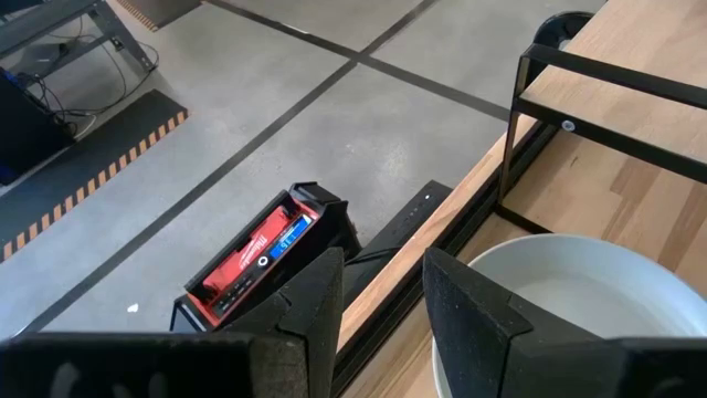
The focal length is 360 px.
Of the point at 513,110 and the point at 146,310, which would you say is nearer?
the point at 513,110

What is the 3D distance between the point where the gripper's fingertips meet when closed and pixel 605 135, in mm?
169

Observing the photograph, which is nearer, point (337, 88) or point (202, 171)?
point (202, 171)

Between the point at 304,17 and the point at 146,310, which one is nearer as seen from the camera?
the point at 146,310

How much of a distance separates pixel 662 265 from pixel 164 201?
5.950ft

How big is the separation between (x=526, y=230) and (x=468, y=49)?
1781mm

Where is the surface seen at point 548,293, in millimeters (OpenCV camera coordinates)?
(157, 75, 290)

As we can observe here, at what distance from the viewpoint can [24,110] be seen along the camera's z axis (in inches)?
76.62

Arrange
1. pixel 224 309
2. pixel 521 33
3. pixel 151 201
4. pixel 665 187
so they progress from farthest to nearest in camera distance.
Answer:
pixel 521 33
pixel 151 201
pixel 224 309
pixel 665 187

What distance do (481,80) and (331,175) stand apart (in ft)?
2.793

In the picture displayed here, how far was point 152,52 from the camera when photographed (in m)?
2.585

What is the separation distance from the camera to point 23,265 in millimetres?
1641

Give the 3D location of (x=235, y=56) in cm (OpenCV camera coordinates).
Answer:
(-77.4, -93.6, 230.0)

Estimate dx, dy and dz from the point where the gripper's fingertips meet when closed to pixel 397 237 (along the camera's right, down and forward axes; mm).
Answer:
(78, 56, 660)

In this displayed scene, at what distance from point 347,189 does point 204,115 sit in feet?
3.470

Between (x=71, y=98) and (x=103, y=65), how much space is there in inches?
13.41

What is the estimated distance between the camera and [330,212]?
0.974m

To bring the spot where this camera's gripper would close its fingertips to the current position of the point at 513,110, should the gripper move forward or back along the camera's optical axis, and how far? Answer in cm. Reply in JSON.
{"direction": "forward", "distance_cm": 12.7}

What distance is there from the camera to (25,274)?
1605mm

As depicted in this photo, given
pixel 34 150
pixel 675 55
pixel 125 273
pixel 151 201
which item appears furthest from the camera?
pixel 34 150

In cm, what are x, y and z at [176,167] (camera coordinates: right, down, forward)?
(-90.8, -17.4, 180.2)

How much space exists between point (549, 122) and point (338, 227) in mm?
826

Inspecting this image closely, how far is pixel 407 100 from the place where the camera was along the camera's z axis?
172.8cm

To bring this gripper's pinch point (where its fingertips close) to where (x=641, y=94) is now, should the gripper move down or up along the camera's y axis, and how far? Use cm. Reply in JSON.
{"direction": "up", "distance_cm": 8.1}

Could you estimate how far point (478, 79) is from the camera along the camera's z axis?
67.08 inches

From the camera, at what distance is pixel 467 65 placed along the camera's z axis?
177.5 cm

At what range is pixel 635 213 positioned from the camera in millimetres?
313
